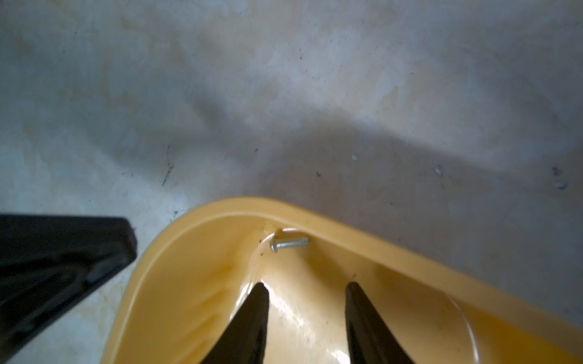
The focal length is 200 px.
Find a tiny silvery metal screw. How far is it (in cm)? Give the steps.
Pixel: (292, 241)
Edge pixels: (270, 245), (308, 243)
Apparent size = sqrt((308 - 270)^2 + (245 - 243)^2) = 38 px
Actual size ≈ 2.4 cm
Depth = focal length * actual size / apparent size = 200 * 2.4 / 38 = 12.6 cm
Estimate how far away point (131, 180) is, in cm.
15.5
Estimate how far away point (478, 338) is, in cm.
10.2
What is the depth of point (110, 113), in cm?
16.4
